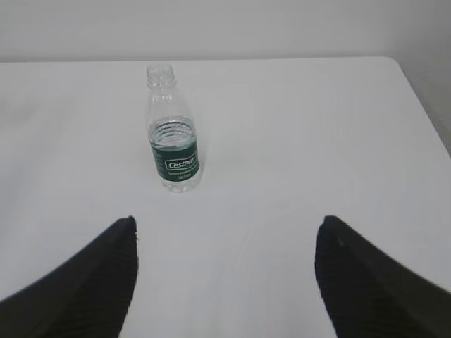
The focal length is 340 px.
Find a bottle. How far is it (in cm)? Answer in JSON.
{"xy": [170, 121], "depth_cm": 40.4}
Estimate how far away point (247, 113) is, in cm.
59.7
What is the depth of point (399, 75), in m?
0.658
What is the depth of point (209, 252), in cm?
40.7
